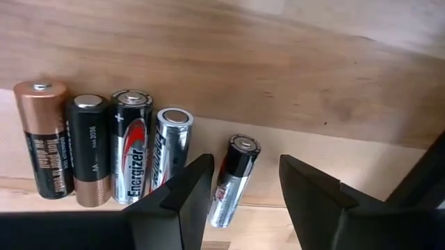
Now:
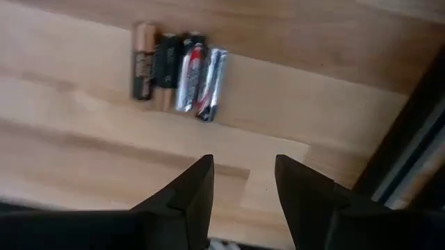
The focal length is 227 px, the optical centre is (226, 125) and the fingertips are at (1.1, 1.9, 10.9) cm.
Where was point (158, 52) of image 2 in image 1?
[71, 132]
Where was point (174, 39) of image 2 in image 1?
[94, 115]
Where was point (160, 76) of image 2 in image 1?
[79, 166]
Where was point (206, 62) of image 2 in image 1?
[157, 139]
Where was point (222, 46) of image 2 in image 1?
[179, 107]
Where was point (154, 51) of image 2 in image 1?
[61, 131]
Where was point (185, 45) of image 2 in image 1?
[117, 119]
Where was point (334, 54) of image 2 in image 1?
[340, 110]
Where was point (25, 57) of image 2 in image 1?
out of view
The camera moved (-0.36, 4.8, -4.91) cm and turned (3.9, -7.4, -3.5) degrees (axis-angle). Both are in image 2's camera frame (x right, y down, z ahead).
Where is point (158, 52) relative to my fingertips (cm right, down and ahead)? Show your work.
In image 1: (71, 132)
Lens distortion: small
With the camera's turn undone = (71, 132) rotated by (-3.9, 7.4, 3.5) degrees = (110, 138)
Parallax in y = 138 - 52 = 86 px
Pixels from centre = 138 - 125 = 13 px
Depth = (focal length · move down - pixels from centre · move ahead) / parallax = (227 · 4.8 - 13 · (-4.91)) / 86 = (1089.6 - (-63.83)) / 86 = 1153.43 / 86 = 13.4 cm
Right of the camera = (x - centre x) · depth / focal length = (158 - 226) · 13.4 / 227 = -4.0 cm
Down from the camera = (y - centre y) · depth / focal length = (52 - 125) · 13.4 / 227 = -4.3 cm
Offset = (right, down, depth) - fingertips = (-4.0, -4.3, 13.4) - (1.1, 1.9, 10.9) = (-5.1, -6.2, 2.5) cm
Between the fingers? no
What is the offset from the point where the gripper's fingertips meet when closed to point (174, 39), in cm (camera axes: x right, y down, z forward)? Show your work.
In image 1: (94, 115)
Lens distortion: small
With the camera's turn undone = (94, 115) rotated by (-3.9, 7.4, 3.5) degrees = (131, 124)
Parallax in y = 124 - 39 = 85 px
Pixels from centre = 124 - 125 = -1 px
Depth = (focal length · move down - pixels from centre · move ahead) / parallax = (227 · 4.8 - (-1) · (-4.91)) / 85 = (1089.6 - 4.91) / 85 = 1084.69 / 85 = 12.8 cm
Right of the camera = (x - centre x) · depth / focal length = (174 - 226) · 12.8 / 227 = -2.9 cm
Down from the camera = (y - centre y) · depth / focal length = (39 - 125) · 12.8 / 227 = -4.8 cm
Offset = (right, down, depth) - fingertips = (-2.9, -4.8, 12.8) - (1.1, 1.9, 10.9) = (-4.0, -6.7, 1.9) cm
Between the fingers? no
